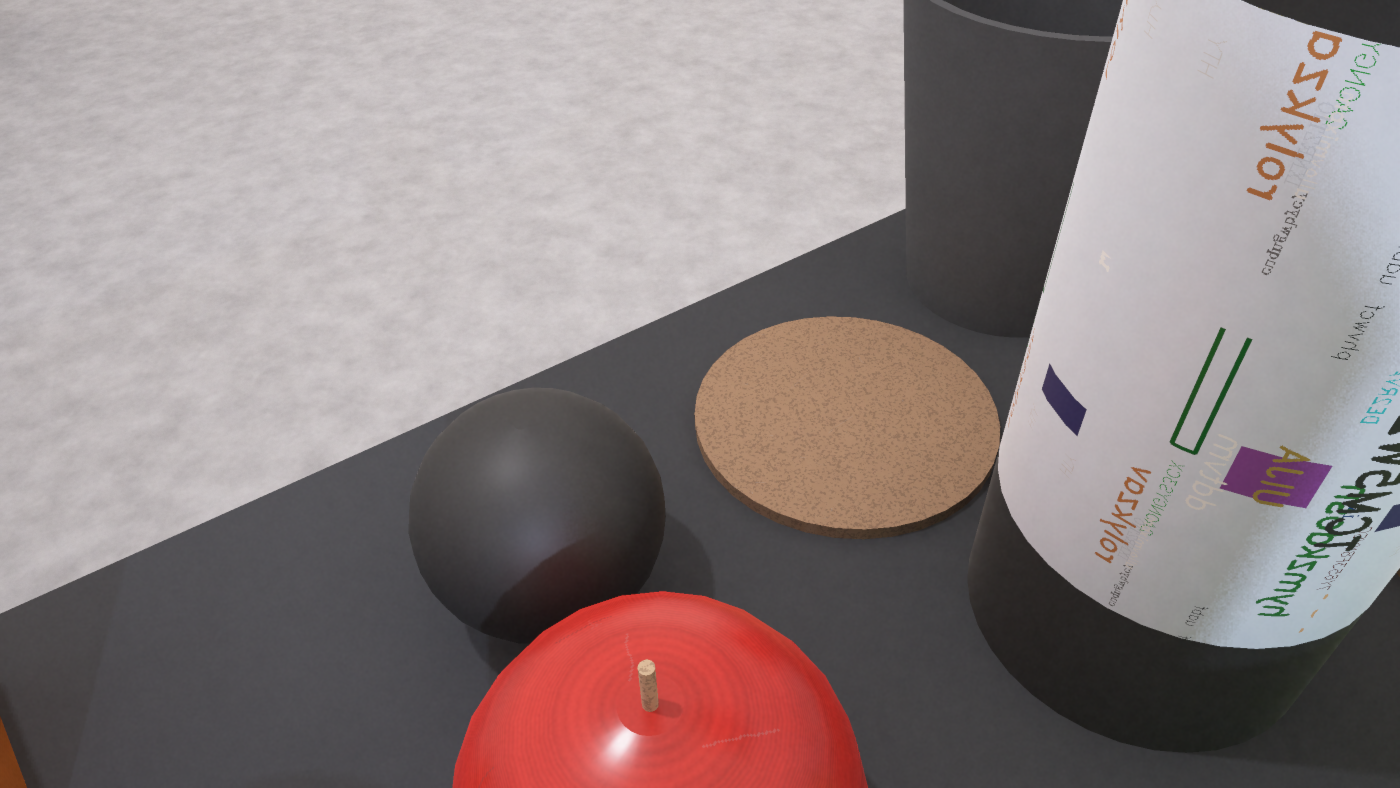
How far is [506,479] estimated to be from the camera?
19.3cm

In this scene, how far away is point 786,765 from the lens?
14.3 centimetres

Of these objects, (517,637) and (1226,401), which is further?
(517,637)

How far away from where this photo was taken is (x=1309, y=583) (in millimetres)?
164

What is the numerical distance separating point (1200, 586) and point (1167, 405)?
0.039 metres

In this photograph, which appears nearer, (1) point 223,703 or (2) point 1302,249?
(2) point 1302,249

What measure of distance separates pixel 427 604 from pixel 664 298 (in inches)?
60.23

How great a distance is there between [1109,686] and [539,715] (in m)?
0.119

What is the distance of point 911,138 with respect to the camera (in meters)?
0.285

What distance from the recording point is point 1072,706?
0.208 metres

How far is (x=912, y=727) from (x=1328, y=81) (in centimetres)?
14.8

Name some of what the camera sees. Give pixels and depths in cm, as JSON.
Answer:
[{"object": "coaster", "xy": [847, 427], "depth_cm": 27.1}]

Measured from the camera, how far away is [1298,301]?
0.427 feet

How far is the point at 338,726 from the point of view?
0.699 ft

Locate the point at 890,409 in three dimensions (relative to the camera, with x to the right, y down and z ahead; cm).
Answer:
(5.4, 0.4, 27.6)

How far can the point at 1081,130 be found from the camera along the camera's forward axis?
0.245 m

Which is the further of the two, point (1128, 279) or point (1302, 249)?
point (1128, 279)

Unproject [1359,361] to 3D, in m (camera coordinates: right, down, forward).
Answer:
(0.090, -0.004, 0.132)
